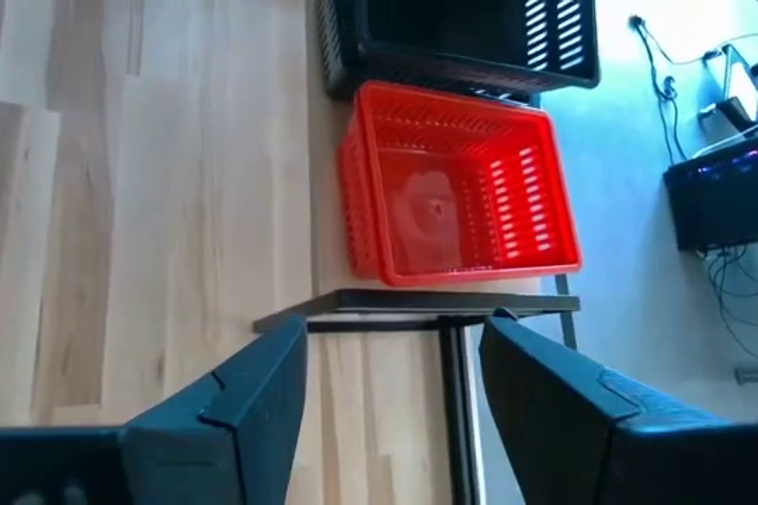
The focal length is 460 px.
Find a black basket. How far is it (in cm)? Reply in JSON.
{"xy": [534, 56], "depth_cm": 33.5}
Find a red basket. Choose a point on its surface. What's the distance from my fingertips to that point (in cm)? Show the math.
Where the fingertips would meet: pixel (398, 329), depth ~ 10.9 cm
Red basket: pixel (455, 208), depth ~ 33.9 cm
Forward = object depth - fingertip depth = 33.9 - 10.9 = 23.0 cm
Right of the fingertips ~ 6.5 cm
Down from the fingertips ~ -5.1 cm
Distance = sqrt(forward**2 + right**2 + down**2) = sqrt(23.0**2 + 6.5**2 + (-5.1)**2) = 24.4 cm
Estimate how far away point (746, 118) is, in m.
2.852
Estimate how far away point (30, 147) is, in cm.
35.0
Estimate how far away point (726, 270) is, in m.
2.600
